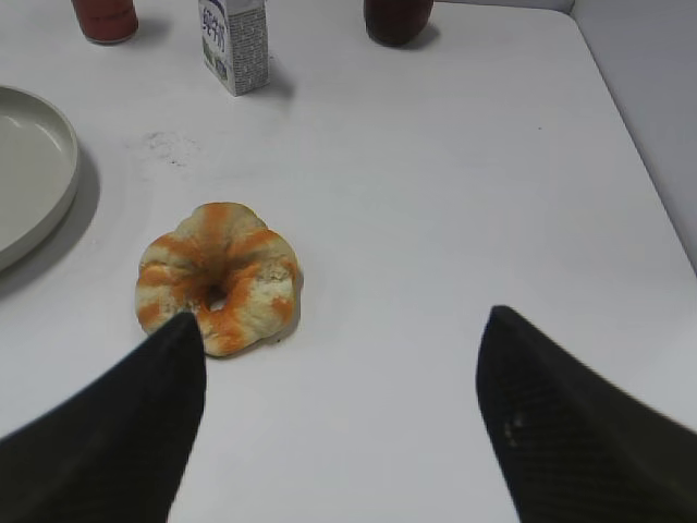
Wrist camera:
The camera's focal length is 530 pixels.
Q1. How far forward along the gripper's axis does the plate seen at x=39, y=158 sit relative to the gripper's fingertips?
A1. 324 mm from the fingertips.

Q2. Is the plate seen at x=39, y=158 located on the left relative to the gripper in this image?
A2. yep

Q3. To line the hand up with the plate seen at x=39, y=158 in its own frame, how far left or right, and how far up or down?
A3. The gripper should go 237 mm to the left and 44 mm down.

